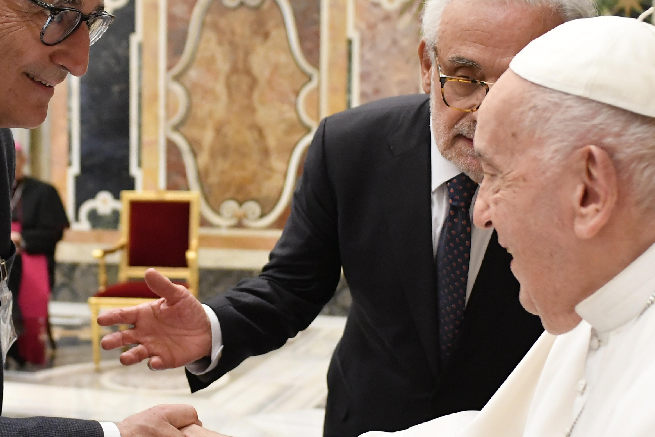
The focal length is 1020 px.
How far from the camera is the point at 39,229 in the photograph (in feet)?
25.2

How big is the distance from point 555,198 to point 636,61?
203mm

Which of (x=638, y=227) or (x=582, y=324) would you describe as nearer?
(x=638, y=227)

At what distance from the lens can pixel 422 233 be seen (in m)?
2.18

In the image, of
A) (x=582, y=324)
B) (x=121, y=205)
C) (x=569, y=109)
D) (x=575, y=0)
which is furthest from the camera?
(x=121, y=205)

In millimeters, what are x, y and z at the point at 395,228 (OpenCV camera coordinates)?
(146, 22, 2211)

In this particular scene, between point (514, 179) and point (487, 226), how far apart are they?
27 centimetres

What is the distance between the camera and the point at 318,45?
875cm

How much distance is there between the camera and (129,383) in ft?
21.6

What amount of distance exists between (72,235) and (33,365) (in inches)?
90.9

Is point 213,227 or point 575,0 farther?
point 213,227

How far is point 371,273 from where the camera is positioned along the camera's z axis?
7.37 ft

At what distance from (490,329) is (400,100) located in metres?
0.59

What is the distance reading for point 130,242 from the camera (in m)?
7.95

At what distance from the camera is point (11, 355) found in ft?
23.4

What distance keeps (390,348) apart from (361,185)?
374 millimetres

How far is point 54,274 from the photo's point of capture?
831cm

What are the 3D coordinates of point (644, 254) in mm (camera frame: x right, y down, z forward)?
(420, 48, 1374)

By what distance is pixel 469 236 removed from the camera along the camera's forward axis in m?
2.14

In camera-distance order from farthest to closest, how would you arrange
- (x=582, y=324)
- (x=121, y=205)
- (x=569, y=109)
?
(x=121, y=205), (x=582, y=324), (x=569, y=109)

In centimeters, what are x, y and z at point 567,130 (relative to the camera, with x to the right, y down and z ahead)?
(31, -11, 136)

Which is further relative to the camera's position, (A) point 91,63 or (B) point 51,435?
(A) point 91,63

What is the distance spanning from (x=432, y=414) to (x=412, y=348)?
144 millimetres
